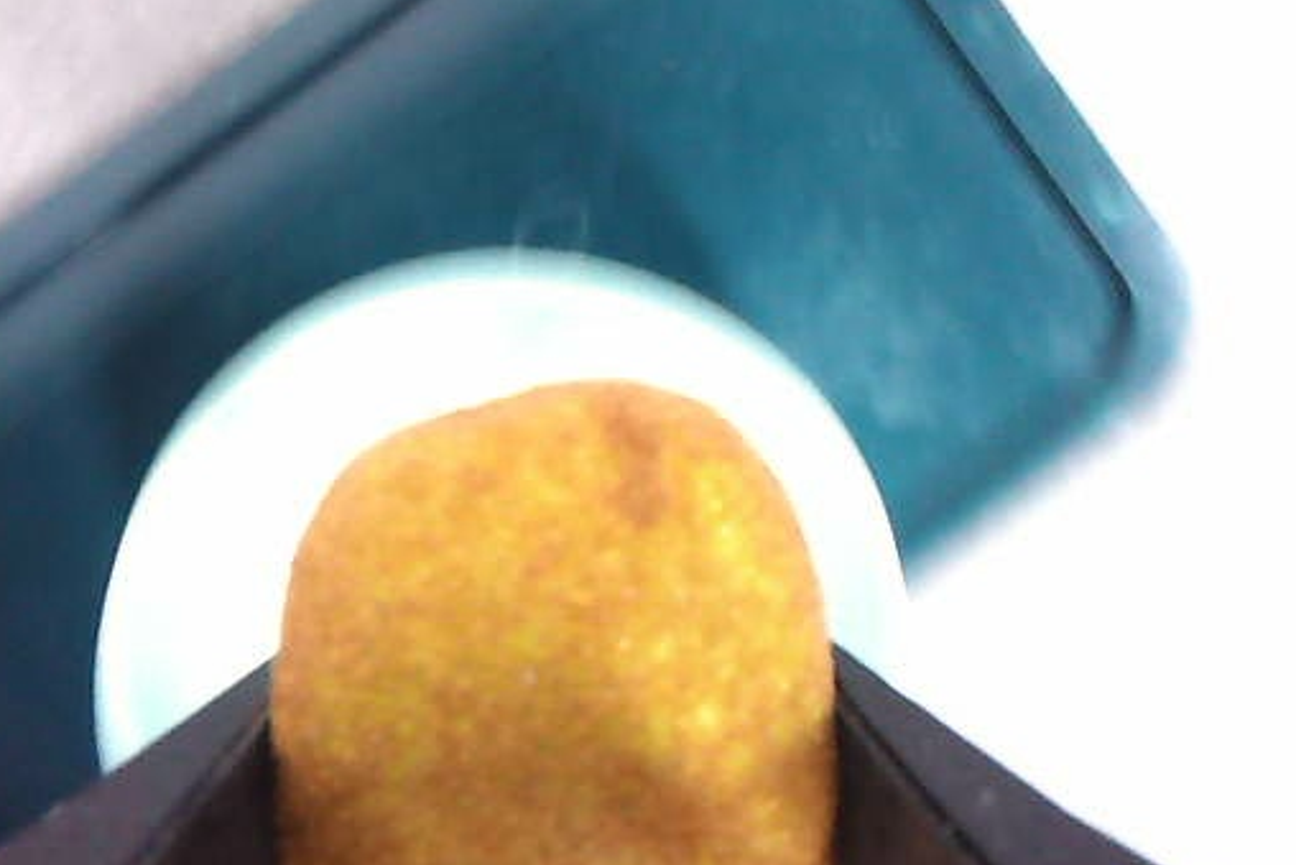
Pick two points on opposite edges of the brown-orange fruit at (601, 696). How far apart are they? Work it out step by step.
True size ≈ 5.1 cm
Edge pixels: (274, 696), (832, 696)
Apparent size = 832 − 274 = 558 px
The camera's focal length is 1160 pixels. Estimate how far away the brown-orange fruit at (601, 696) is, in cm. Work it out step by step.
Distance = focal length × true size ÷ apparent size = 1160 × 5.1 ÷ 558 = 10.6 cm
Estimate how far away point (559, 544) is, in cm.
10.3
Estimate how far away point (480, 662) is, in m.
0.100
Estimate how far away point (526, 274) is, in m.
0.235
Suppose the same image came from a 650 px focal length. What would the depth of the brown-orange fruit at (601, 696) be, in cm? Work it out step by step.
Distance = focal length × true size ÷ apparent size = 650 × 5.1 ÷ 558 = 5.9 cm
